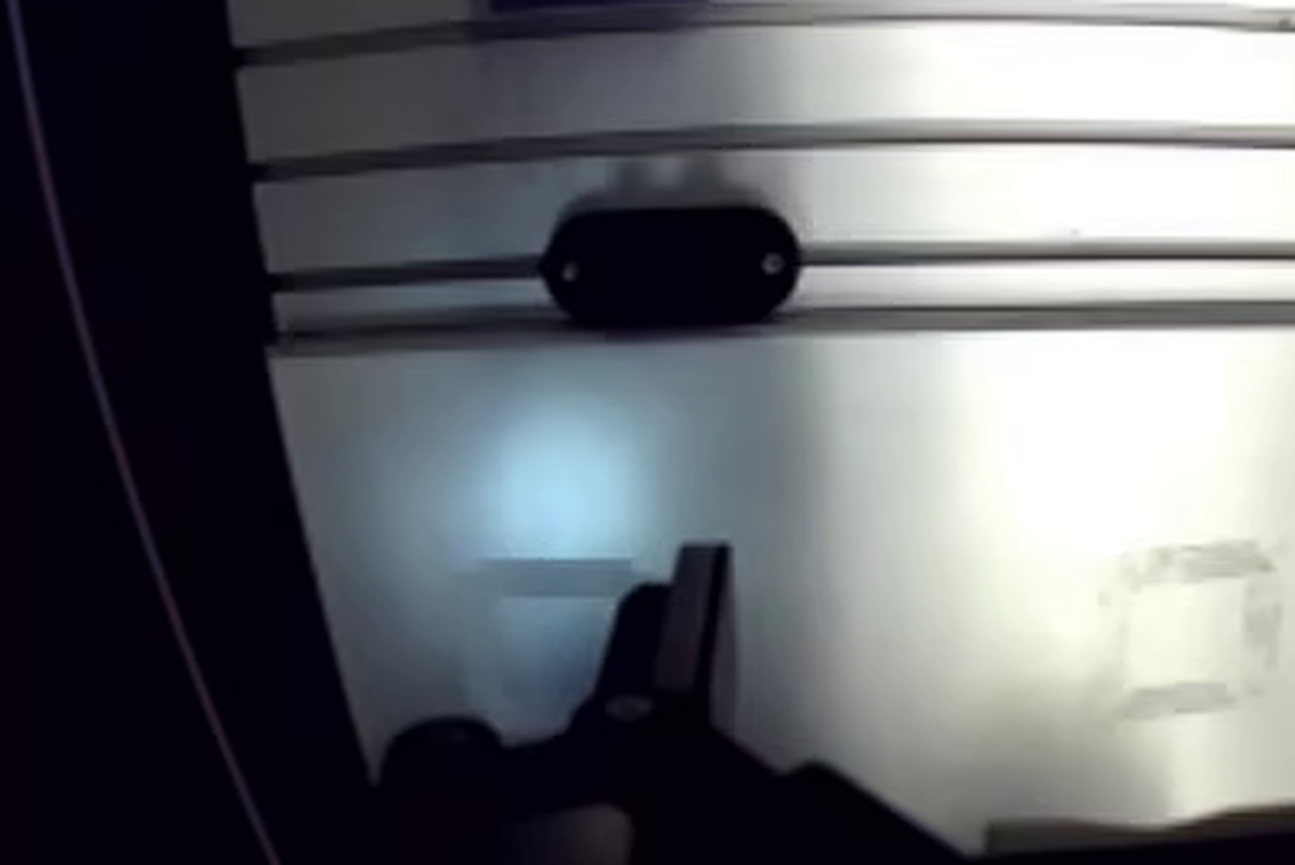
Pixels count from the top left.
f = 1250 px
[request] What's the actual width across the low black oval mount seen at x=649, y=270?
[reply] 4.7 centimetres
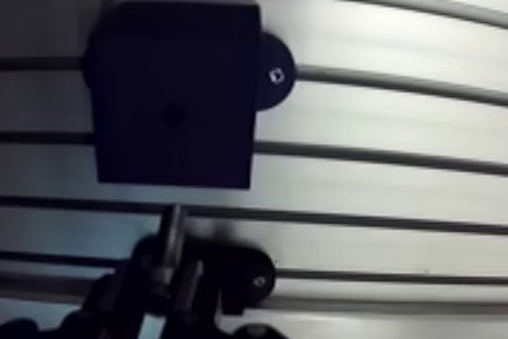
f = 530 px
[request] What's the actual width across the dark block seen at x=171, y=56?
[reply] 7.3 centimetres
